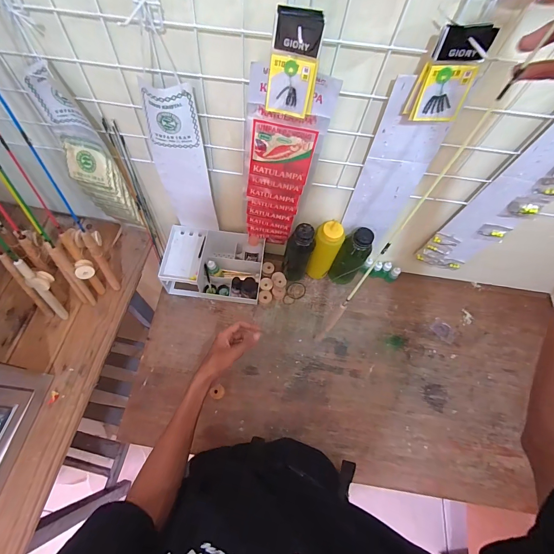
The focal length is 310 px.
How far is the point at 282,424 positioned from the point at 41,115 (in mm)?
728

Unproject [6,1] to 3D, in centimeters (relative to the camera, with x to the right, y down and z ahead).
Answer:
(-33.1, -33.6, 35.8)

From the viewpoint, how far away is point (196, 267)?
0.704 m

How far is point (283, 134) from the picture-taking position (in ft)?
1.562

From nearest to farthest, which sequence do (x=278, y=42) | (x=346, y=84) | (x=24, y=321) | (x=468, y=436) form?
1. (x=278, y=42)
2. (x=346, y=84)
3. (x=24, y=321)
4. (x=468, y=436)

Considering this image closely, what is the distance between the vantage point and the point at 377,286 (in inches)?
32.63

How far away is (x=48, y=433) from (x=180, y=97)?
0.617 meters

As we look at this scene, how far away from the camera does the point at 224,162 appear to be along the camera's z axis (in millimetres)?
564

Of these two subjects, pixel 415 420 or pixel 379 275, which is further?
pixel 379 275

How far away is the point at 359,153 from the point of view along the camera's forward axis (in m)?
0.524

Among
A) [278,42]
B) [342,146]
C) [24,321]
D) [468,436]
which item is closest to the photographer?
[278,42]

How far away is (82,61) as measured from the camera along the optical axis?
42.9 cm

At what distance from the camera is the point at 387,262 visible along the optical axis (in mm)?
799

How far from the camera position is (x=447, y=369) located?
0.754 metres

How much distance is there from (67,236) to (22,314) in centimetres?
23.7

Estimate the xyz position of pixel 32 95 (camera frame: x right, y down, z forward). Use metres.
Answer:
(-0.383, -0.282, 0.459)

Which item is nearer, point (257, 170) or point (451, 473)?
point (257, 170)

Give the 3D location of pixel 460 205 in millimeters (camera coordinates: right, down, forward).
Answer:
(336, -133, 608)

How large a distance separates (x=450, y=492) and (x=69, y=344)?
2.694 feet

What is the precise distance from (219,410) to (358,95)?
2.055 ft

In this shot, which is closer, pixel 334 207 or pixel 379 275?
pixel 334 207

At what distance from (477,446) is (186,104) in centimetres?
85.3

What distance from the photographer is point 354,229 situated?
2.234 feet
